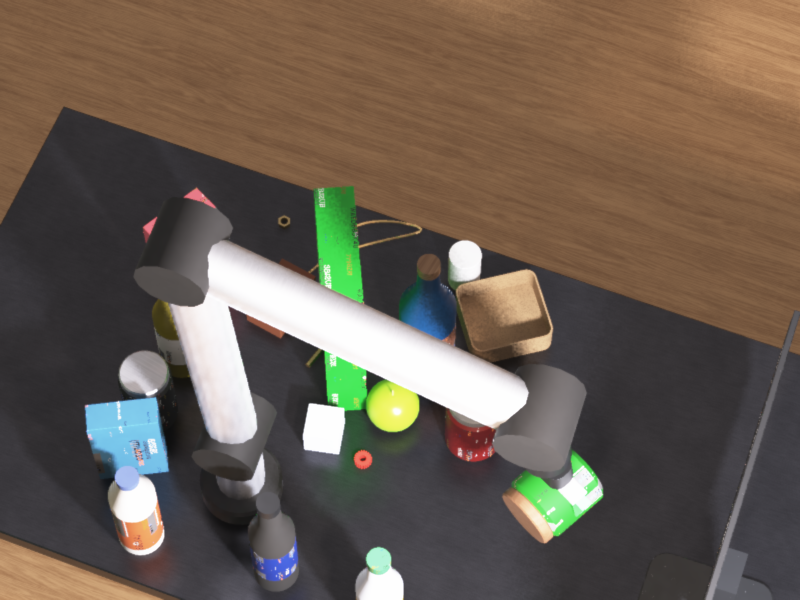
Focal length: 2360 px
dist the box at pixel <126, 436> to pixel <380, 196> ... 1.4 m
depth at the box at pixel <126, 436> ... 3.1 m
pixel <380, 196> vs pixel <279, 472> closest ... Pixel <279, 472>
